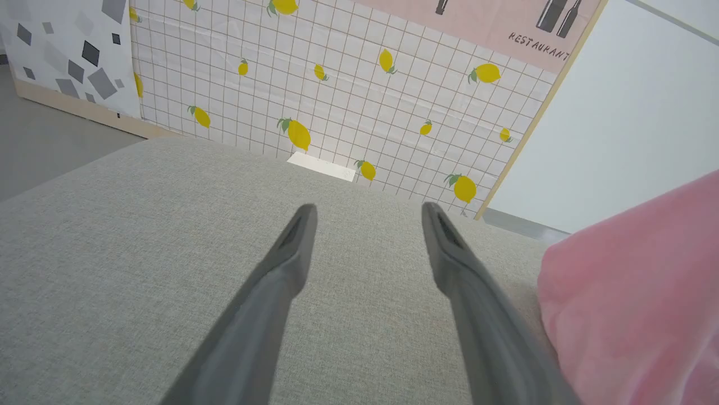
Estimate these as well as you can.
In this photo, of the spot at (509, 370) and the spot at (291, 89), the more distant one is the spot at (291, 89).
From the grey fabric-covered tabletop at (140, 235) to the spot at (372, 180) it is 0.76 metres.
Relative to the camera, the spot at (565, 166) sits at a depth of 1.01 metres.
